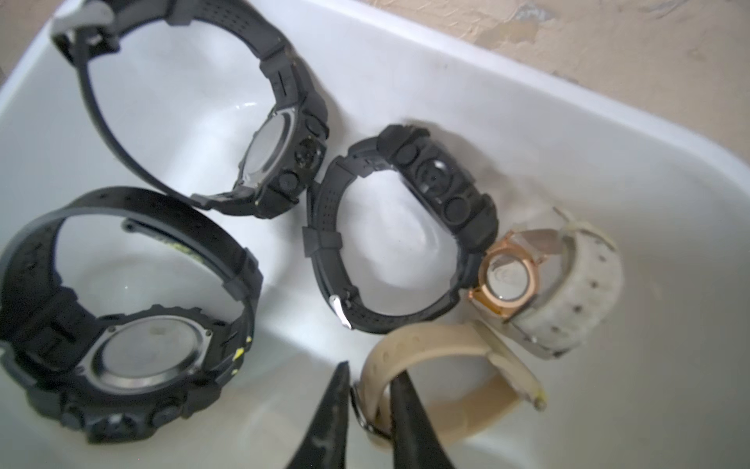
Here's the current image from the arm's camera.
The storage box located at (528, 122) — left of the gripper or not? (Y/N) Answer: N
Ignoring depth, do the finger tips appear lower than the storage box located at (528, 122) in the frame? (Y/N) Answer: Y
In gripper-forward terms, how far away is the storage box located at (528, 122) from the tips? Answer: 0.030 m
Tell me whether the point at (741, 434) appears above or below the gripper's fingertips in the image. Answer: below
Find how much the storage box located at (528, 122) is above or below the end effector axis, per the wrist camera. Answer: 0.079 m up
